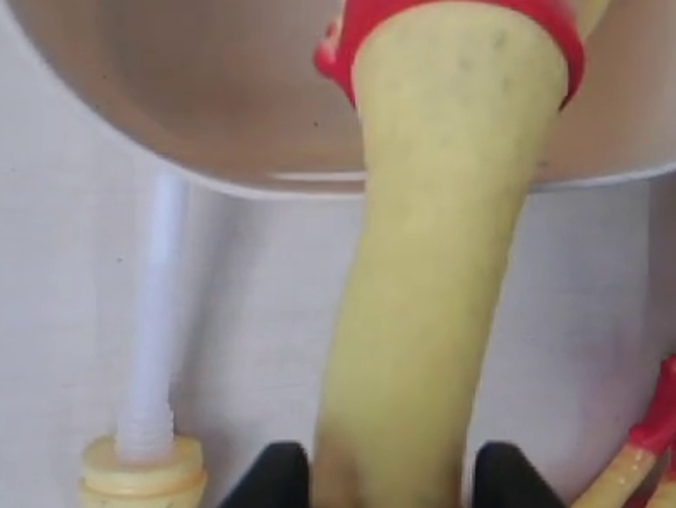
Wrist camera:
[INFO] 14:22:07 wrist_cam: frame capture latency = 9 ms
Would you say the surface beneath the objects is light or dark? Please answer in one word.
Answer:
Light
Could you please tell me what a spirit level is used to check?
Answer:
Whether a surface is level or plumb
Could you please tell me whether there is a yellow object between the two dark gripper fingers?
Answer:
Yes, there is a yellow object between the gripper fingers.
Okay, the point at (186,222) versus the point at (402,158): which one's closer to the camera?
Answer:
the point at (402,158)
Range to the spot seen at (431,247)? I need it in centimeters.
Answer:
11.8 centimeters
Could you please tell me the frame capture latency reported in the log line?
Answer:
The reported frame capture latency is 9 ms.
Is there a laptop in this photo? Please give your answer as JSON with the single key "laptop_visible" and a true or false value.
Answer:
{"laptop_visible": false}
